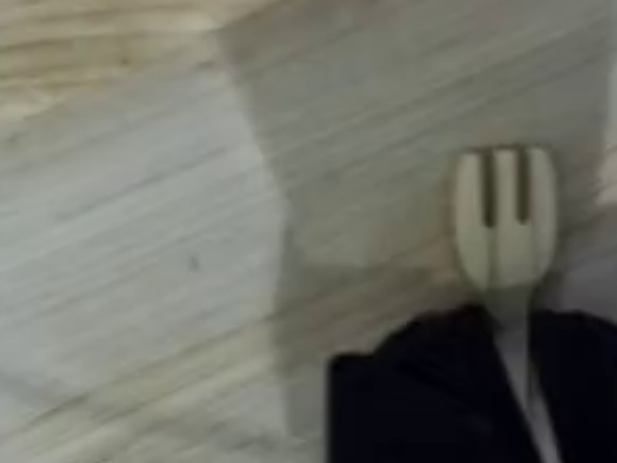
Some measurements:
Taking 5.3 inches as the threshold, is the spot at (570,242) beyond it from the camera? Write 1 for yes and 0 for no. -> 1
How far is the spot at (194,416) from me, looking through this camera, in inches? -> Roughly 9 inches.
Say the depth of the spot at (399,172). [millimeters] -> Looks like 192 millimeters.
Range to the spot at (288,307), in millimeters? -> 205 millimeters.
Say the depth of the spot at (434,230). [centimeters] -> About 20 centimeters from the camera.
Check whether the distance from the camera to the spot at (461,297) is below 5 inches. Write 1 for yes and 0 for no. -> 0
